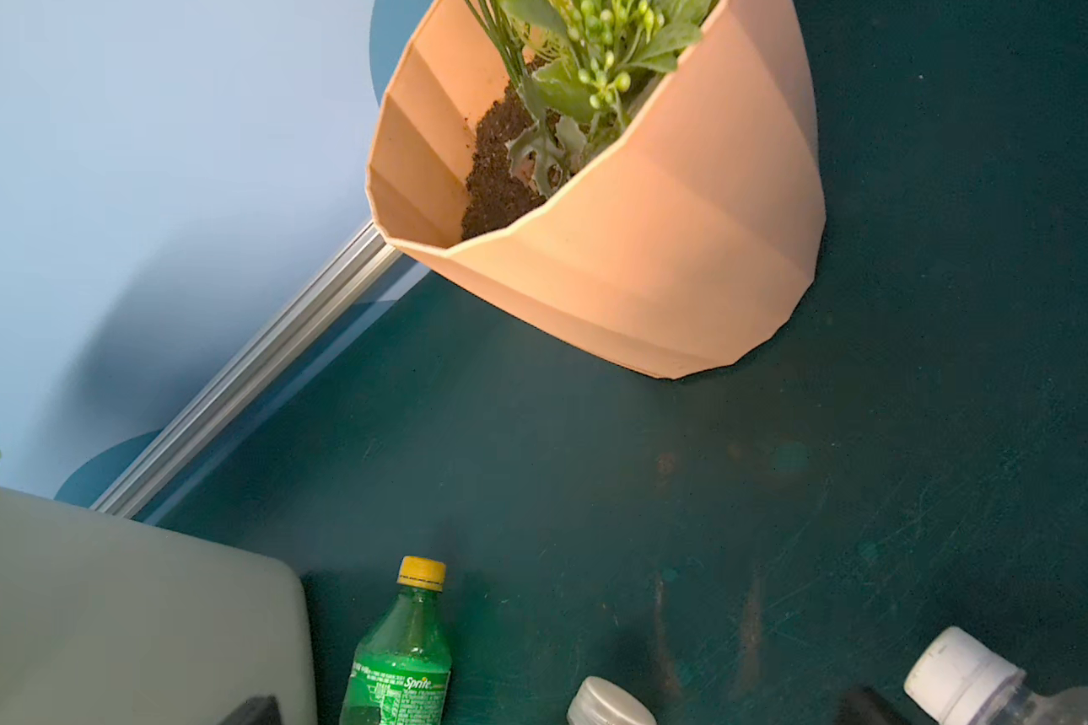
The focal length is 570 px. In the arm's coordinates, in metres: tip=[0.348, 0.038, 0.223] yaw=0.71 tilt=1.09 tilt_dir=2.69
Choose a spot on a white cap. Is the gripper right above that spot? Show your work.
White cap: pixel (961, 684)
Going straight down, the gripper lands at: (829, 714)
Gap right in the image ≈ 0.053 m
Gap up in the image ≈ 0.008 m
Image right, in the arm's axes = (cos(yaw), sin(yaw)) = (cos(0.71), sin(0.71)) = (0.758, 0.652)
Image up, in the arm's axes = (-sin(yaw), cos(yaw)) = (-0.652, 0.758)
Move = gap right × image right + gap up × image up = 0.053 × (0.758, 0.652) + 0.008 × (-0.652, 0.758) = (0.035, 0.041) m
Goal = tip + move = (0.348, 0.038) + (0.035, 0.041) = (0.383, 0.079) m
Length of the move = √(0.035² + 0.041²) = 0.054 m
Lined up (within 0.02 m)? 0.054 ≥ 0.02, so no
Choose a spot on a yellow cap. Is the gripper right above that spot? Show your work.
Yellow cap: pixel (422, 574)
Going straight down, the gripper lands at: (829, 714)
Gap right in the image ≈ -0.224 m
Gap up in the image ≈ 0.079 m
Image right, in the arm's axes = (cos(yaw), sin(yaw)) = (cos(0.71), sin(0.71)) = (0.758, 0.652)
Image up, in the arm's axes = (-sin(yaw), cos(yaw)) = (-0.652, 0.758)
Move = gap right × image right + gap up × image up = -0.224 × (0.758, 0.652) + 0.079 × (-0.652, 0.758) = (-0.221, -0.086) m
Goal = tip + move = (0.348, 0.038) + (-0.221, -0.086) = (0.127, -0.048) m
Length of the move = √((-0.221)² + (-0.086)²) = 0.237 m
Lined up (within 0.02 m)? 0.237 ≥ 0.02, so no
